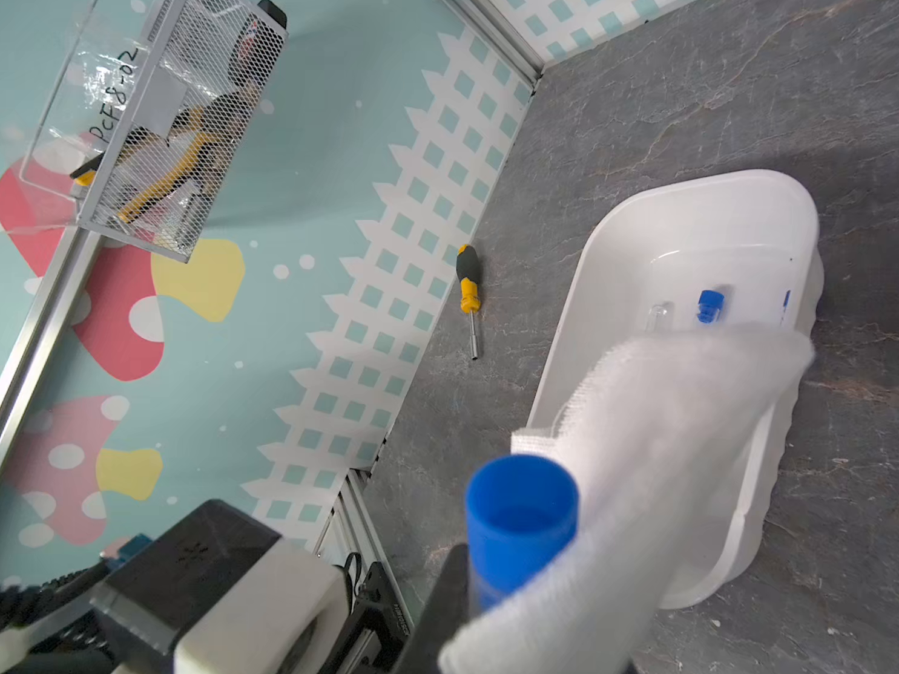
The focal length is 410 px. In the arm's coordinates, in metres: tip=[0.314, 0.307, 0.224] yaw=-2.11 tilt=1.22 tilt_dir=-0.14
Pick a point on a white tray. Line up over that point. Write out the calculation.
White tray: at (691, 206)
Spot straight below the gripper: (800, 608)
Offset right in the image ≈ 0.027 m (measured in the arm's xy plane; from this camera angle, the point appears left of the landing spot)
Offset up in the image ≈ 0.230 m
Image right, in the arm's axes = (cos(yaw), sin(yaw)) = (cos(-2.11), sin(-2.11)) = (-0.513, -0.858)
Image up, in the arm's axes = (-sin(yaw), cos(yaw)) = (0.858, -0.513)
Move = offset right × image right + offset up × image up = 0.027 × (-0.513, -0.858) + 0.230 × (0.858, -0.513) = (0.183, -0.141) m
Goal = tip + move = (0.314, 0.307) + (0.183, -0.141) = (0.497, 0.166) m
Length of the move = √(0.183² + (-0.141)²) = 0.231 m
Lined up before the move (within 0.02 m)? 0.231 ≥ 0.02, so no
